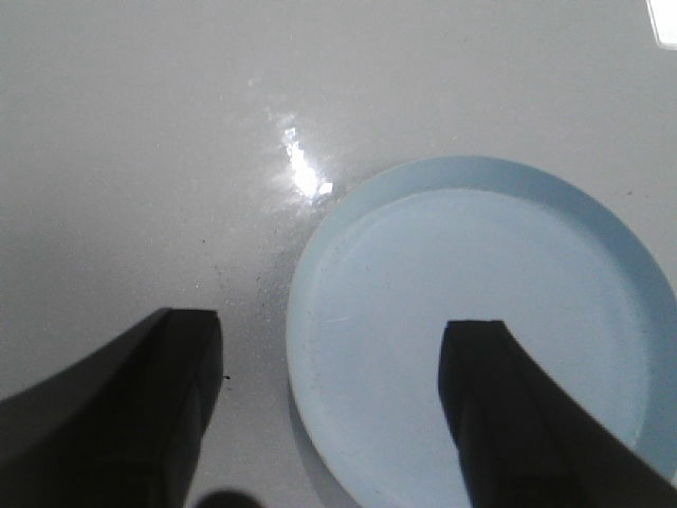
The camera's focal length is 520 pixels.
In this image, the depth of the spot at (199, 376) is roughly 9 cm.
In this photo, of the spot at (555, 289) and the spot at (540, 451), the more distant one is the spot at (555, 289).
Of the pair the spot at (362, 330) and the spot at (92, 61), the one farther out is the spot at (92, 61).
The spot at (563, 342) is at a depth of 26 cm.
